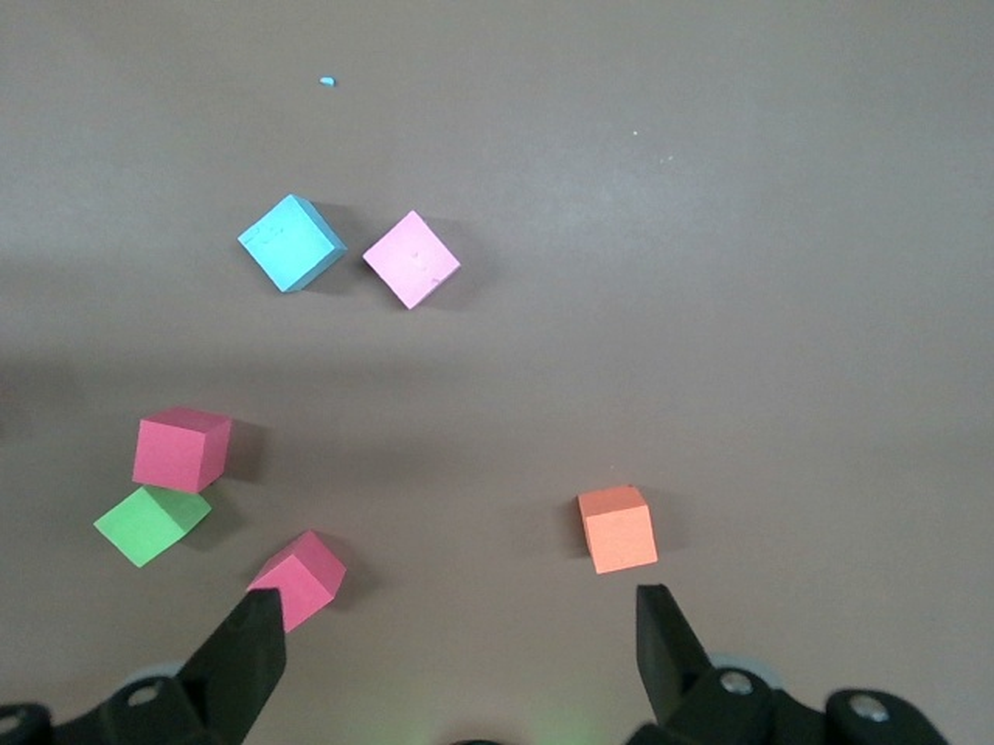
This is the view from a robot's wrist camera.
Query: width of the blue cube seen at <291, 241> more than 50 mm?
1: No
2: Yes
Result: 2
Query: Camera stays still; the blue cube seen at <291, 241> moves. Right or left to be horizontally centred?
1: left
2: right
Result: 2
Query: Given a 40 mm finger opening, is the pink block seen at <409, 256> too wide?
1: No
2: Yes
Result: 2
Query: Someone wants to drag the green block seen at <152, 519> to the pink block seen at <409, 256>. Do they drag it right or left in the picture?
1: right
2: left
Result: 1
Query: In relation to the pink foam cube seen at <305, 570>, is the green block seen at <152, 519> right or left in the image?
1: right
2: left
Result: 2
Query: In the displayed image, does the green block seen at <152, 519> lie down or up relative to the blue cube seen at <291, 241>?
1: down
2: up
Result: 1
